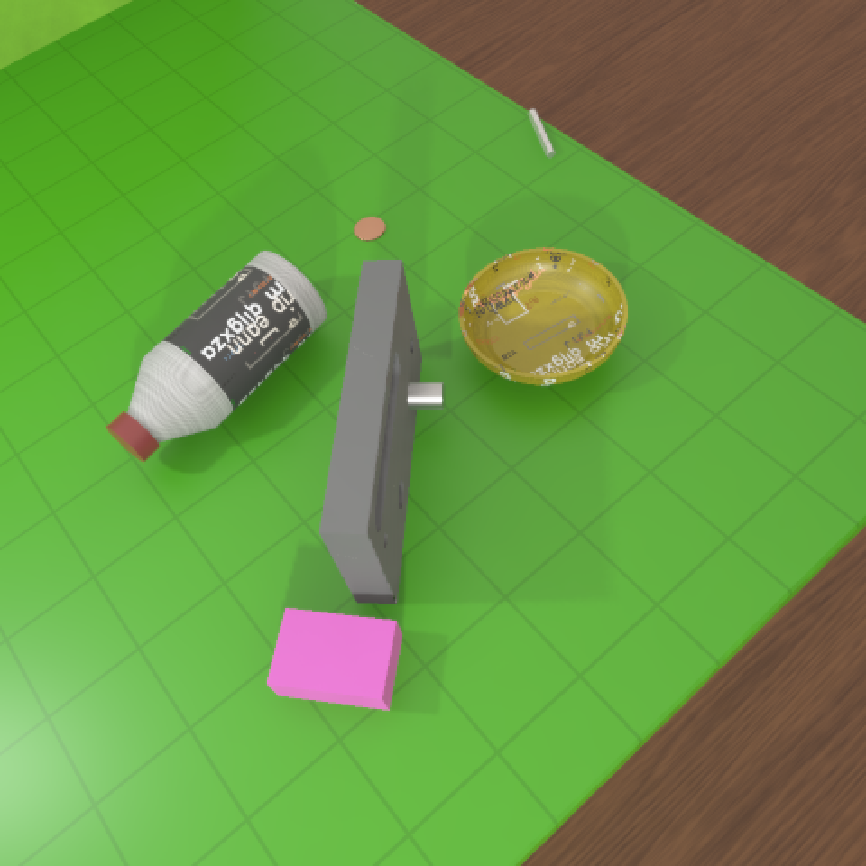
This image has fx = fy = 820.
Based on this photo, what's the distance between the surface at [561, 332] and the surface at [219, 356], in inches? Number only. 8.4
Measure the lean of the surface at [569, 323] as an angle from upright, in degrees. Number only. 90
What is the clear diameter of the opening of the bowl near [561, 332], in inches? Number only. 3.9
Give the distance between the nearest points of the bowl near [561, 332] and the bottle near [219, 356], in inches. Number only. 3.4
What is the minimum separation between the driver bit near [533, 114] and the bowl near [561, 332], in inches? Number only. 4.8
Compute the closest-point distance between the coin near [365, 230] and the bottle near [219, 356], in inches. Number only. 3.0
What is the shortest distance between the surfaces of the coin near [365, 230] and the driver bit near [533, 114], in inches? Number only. 5.3
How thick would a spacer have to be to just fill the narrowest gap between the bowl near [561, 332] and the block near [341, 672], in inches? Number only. 6.3
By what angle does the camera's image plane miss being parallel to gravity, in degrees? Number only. 58
